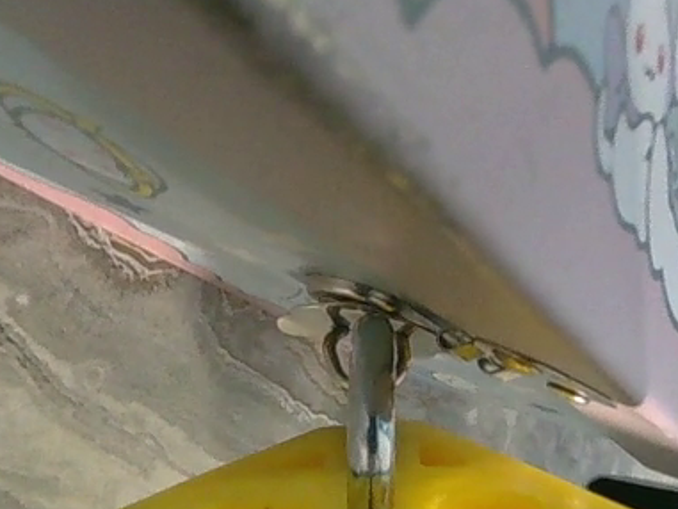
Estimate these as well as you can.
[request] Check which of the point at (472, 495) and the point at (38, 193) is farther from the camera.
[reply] point at (38, 193)
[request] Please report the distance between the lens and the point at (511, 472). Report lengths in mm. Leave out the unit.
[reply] 76
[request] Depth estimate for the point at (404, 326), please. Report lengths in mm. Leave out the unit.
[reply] 71
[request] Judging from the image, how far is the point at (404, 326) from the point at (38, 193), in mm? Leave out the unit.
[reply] 54
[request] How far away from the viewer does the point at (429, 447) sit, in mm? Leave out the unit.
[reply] 82
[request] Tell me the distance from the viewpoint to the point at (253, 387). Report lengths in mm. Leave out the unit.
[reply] 132
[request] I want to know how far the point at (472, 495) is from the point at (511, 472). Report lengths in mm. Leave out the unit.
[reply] 7
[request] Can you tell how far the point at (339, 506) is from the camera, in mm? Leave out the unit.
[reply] 70
